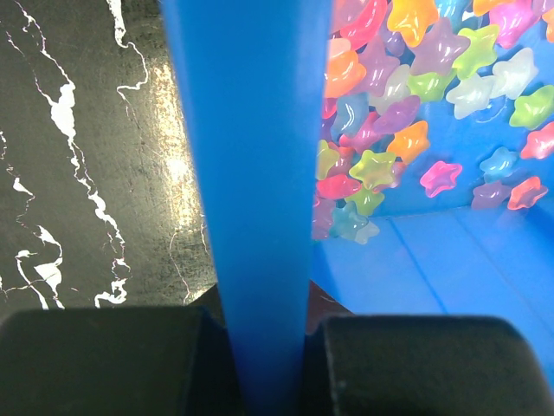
[request] Which is the more distant of point (23, 301) and the blue bin wall @ (252, 173)? Answer in a sentence.
[reply] Ranking point (23, 301) and the blue bin wall @ (252, 173) by depth, the farther comes out as point (23, 301).
[request] The blue bin wall @ (252, 173) is how far from point (36, 29), in centimeters? Answer in a sentence.
[reply] The direct distance between point (36, 29) and the blue bin wall @ (252, 173) works out to 18.2 centimetres.
[request] camera to point (19, 28) distance pls
[centimeters] Answer in a sentence.
[reply] From where the picture was taken, point (19, 28) is about 15.5 centimetres away.
[request] depth of point (94, 247) relative to point (433, 152), how much more
[centimeters] Answer in a sentence.
[reply] Taking point (433, 152) as the reference, point (94, 247) is farther away by 4.9 centimetres.
[request] Tell me the distance from the viewpoint to point (316, 103). [centimeters] Tell me briefly.
[reply] Point (316, 103) appears at a camera distance of 3.4 centimetres.
[request] How far is point (433, 152) from point (316, 103), in centimeters? Answer in a sentence.
[reply] Point (316, 103) lies at a distance from point (433, 152) of about 15.3 centimetres.
[request] Camera distance of point (346, 191), in centimeters? Tell me briefly.
[reply] The camera sees point (346, 191) at a depth of 16.9 centimetres.
[request] Estimate the camera's range to point (36, 29). [centimeters] Tell me briefly.
[reply] In camera coordinates, point (36, 29) has a depth of 15.6 centimetres.
